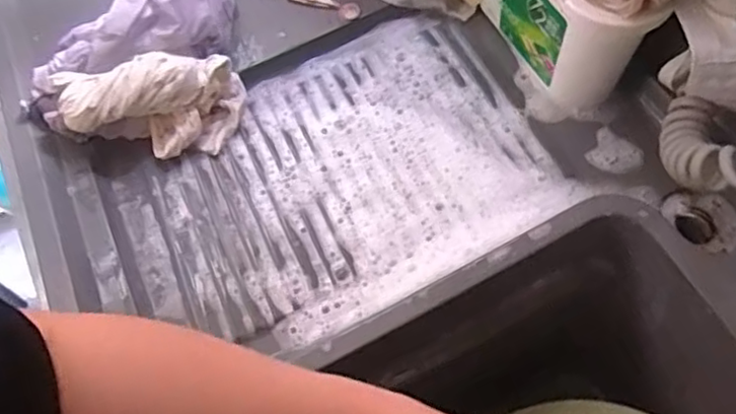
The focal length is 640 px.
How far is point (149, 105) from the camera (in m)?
0.558
